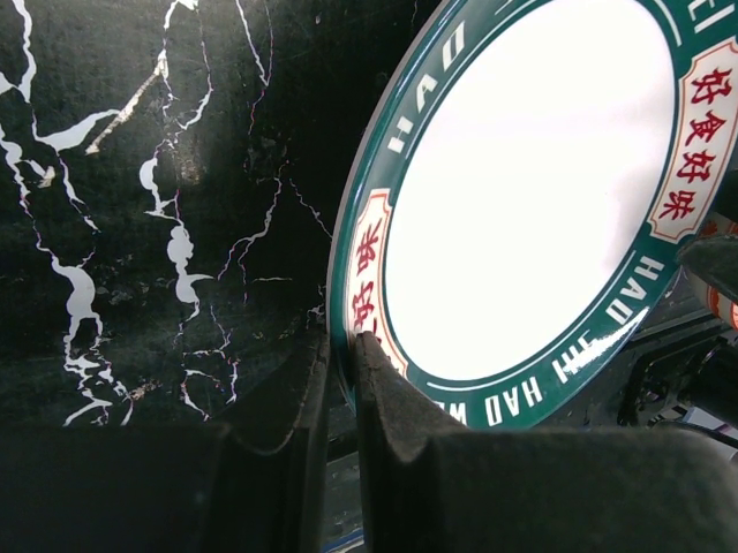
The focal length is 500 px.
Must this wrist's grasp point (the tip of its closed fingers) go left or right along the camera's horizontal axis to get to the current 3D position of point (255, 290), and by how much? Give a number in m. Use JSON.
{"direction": "left", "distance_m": 0.035}

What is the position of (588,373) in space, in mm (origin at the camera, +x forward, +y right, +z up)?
(241, 105, -47)

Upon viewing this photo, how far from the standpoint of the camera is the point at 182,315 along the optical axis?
17.5 cm

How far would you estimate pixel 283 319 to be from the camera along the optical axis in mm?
200

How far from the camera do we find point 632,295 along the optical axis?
0.789 feet

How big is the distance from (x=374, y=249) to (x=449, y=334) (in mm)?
70

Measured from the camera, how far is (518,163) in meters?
0.170

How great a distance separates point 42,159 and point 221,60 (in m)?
0.059

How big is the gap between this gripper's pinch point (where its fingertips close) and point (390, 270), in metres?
0.026

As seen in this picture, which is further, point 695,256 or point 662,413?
point 662,413

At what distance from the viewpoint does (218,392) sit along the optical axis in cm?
19.6

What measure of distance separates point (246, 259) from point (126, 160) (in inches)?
2.08

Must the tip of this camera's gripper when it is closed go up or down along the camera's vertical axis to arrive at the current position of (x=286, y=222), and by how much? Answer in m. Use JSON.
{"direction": "up", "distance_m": 0.039}

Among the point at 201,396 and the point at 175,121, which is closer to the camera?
the point at 175,121

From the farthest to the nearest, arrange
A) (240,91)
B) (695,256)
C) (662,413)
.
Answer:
(662,413), (695,256), (240,91)

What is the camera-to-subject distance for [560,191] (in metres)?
0.192

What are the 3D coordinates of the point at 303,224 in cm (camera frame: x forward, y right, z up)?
(18.8, -2.5, 2.0)

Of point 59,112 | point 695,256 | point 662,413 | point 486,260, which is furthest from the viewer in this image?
point 662,413

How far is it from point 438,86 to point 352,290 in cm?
5.6

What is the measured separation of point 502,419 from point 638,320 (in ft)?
0.277

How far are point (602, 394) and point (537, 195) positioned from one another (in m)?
0.267

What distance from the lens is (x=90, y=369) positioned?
16.5cm

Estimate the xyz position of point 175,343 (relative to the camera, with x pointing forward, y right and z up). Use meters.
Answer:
(0.178, -0.071, -0.025)

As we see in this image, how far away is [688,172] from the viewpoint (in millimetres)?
219

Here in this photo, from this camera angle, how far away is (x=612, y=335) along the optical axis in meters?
0.242

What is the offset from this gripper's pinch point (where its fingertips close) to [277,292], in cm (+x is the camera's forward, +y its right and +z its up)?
(4.4, -2.7, 1.3)

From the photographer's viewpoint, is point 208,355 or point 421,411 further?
point 208,355
